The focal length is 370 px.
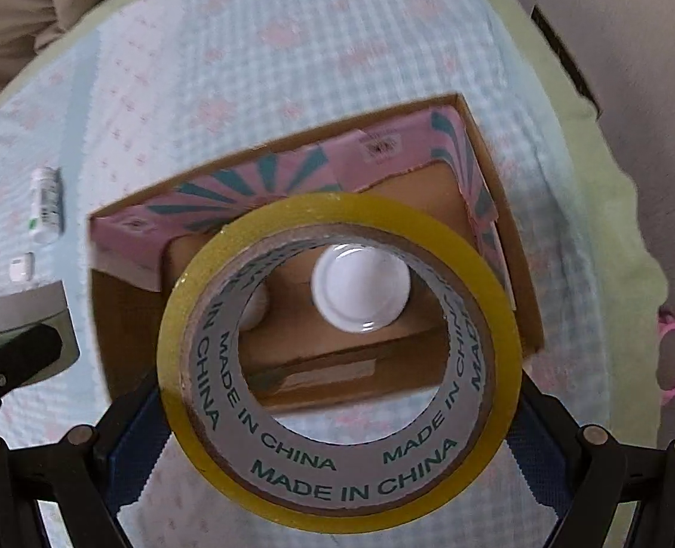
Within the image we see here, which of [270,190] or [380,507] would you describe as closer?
[380,507]

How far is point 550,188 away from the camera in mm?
261

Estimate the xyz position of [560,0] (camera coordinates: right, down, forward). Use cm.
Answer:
(35.2, -42.1, 37.1)

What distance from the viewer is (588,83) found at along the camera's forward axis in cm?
40.5

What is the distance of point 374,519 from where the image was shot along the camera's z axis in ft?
0.280

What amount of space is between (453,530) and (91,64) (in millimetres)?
762

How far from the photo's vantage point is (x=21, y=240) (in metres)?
0.412

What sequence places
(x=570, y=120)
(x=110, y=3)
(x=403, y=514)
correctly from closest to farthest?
(x=403, y=514), (x=570, y=120), (x=110, y=3)

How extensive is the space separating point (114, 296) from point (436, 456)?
28.0 cm

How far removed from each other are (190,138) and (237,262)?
32.7 centimetres

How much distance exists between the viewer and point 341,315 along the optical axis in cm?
24.5

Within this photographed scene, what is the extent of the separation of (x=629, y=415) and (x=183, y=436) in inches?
13.40

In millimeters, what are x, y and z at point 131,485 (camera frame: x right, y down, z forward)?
(-49, 52, 67)

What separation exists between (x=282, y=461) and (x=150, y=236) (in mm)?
275

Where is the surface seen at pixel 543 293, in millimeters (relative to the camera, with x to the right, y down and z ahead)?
(165, 17, 261)

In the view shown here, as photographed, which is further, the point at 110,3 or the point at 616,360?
the point at 110,3

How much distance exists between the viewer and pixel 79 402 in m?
0.355

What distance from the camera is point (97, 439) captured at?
65 millimetres

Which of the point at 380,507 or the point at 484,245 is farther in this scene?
the point at 484,245

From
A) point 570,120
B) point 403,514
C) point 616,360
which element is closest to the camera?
point 403,514

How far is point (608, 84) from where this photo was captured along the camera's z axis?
0.358m

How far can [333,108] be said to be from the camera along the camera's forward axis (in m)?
0.314

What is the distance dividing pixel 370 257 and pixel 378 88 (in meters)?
0.172
